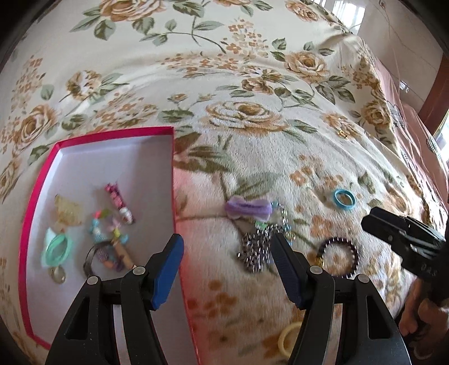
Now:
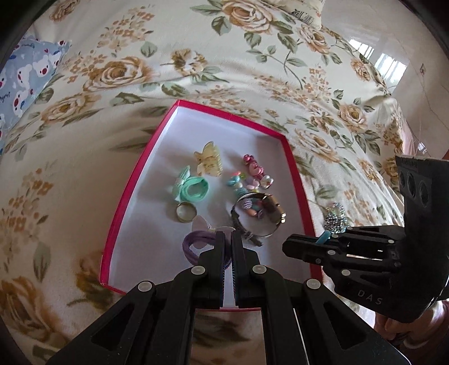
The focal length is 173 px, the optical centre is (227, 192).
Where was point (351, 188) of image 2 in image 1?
[306, 164]
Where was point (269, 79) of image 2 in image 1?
[178, 58]
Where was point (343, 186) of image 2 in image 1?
[290, 166]
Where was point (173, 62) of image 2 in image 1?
[69, 92]
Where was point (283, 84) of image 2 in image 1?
[199, 56]
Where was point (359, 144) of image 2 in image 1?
[323, 95]
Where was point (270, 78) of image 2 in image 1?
[179, 56]
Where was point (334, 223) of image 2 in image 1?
[260, 244]
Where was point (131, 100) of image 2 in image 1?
[40, 153]
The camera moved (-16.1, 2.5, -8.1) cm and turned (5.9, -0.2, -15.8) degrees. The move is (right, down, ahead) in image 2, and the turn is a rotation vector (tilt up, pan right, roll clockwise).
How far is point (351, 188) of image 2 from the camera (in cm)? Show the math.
Match in image 1: (306, 164)
Lens distortion: too large to triangulate
Depth by eye ≈ 32.7 cm
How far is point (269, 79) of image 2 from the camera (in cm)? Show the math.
Match in image 1: (178, 58)
Lens distortion: too large to triangulate
Depth by eye ≈ 44.4 cm
